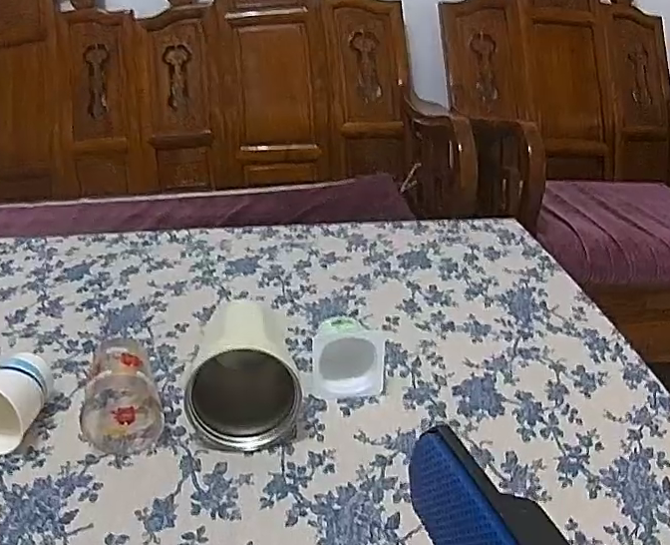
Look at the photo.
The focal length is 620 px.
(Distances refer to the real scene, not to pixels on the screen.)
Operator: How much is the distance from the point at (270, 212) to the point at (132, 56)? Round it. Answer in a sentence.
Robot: The real-world distance between the point at (270, 212) and the point at (132, 56) is approximately 2 ft.
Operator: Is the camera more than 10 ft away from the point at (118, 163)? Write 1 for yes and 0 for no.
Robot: 0
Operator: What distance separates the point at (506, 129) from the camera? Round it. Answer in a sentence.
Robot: Along the camera's viewing axis, the point at (506, 129) is 4 ft out.
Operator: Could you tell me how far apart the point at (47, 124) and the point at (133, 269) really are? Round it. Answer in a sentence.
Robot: A string stretched from the point at (47, 124) to the point at (133, 269) would measure 3 ft.
